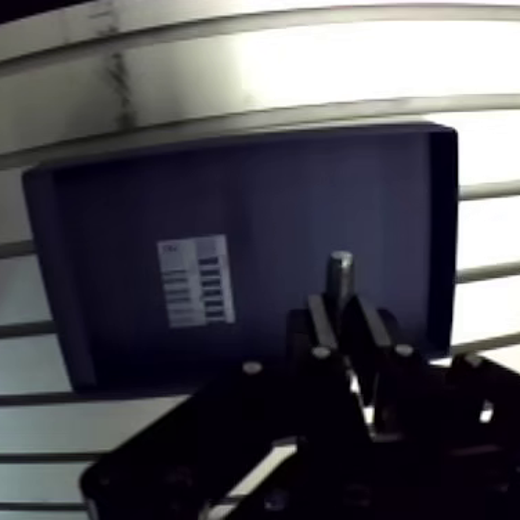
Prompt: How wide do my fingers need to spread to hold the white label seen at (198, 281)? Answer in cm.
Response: about 3.5 centimeters

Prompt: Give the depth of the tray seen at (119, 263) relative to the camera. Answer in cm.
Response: about 27.6 centimeters

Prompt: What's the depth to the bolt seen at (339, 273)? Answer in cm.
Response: about 17.0 centimeters

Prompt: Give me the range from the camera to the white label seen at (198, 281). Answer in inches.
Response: about 11.1 inches

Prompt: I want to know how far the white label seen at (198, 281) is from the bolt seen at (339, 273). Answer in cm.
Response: about 12.4 centimeters

